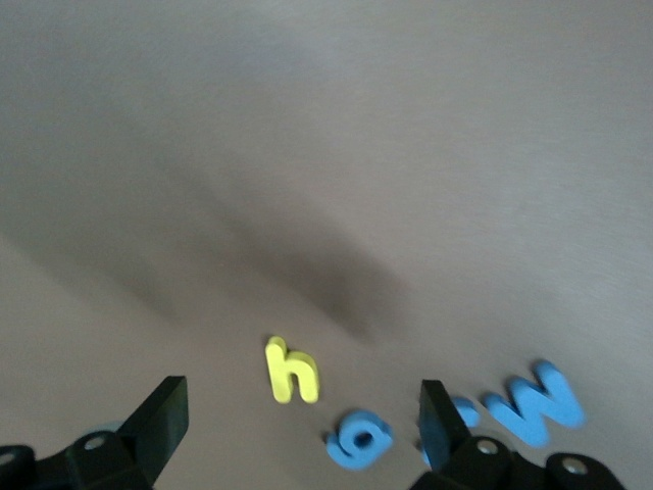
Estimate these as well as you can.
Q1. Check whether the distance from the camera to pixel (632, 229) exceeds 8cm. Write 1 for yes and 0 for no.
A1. 1

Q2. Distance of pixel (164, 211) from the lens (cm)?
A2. 19cm

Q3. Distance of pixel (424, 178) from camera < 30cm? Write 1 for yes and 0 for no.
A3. 1

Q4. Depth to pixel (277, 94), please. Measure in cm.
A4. 17cm

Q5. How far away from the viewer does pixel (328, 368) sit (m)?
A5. 0.21m

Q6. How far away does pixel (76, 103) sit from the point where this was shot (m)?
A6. 0.19m

